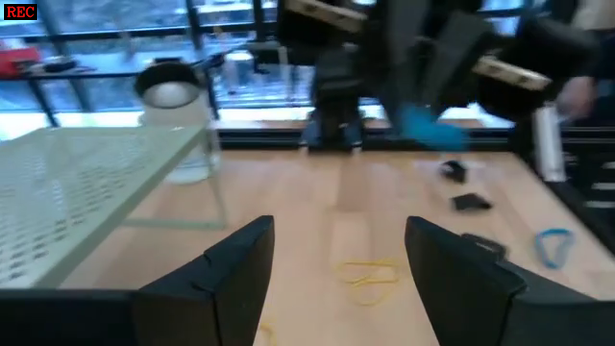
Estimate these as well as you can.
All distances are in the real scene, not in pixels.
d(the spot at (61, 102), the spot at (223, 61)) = 2038 millimeters
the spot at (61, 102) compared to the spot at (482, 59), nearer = the spot at (482, 59)
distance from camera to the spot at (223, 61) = 2307 millimeters
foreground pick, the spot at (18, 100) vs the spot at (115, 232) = the spot at (115, 232)
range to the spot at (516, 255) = 371 millimeters
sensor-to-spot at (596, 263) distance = 353 millimeters
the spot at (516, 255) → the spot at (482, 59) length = 293 millimeters
